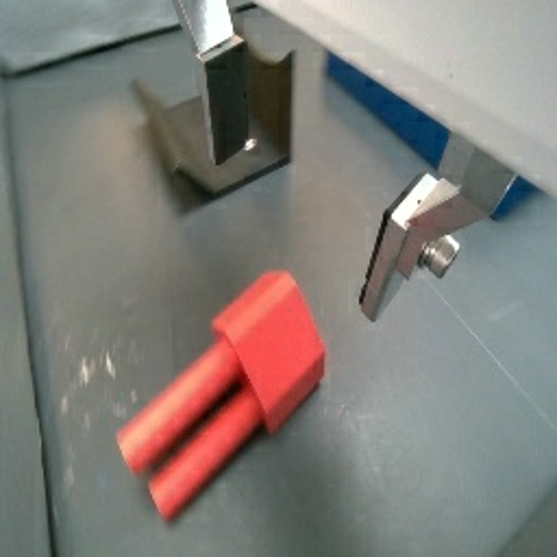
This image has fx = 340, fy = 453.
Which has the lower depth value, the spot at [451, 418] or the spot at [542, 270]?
The spot at [451, 418], by the look of it.
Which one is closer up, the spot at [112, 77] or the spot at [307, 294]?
The spot at [307, 294] is closer.
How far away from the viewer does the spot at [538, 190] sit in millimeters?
The camera is 291 millimetres from the spot at [538, 190].
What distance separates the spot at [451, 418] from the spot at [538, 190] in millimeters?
Looks like 199 millimetres.
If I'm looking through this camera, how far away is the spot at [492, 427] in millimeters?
The depth is 191 millimetres.
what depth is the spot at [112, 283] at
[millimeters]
246 millimetres from the camera.
